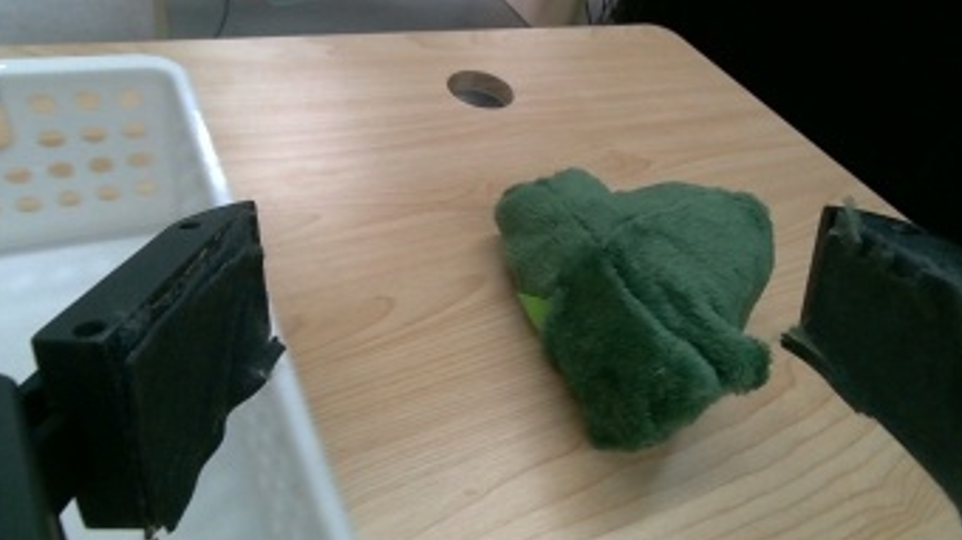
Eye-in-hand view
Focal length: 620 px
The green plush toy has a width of 11.0 cm.
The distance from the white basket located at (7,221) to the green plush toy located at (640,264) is 26.4 cm.
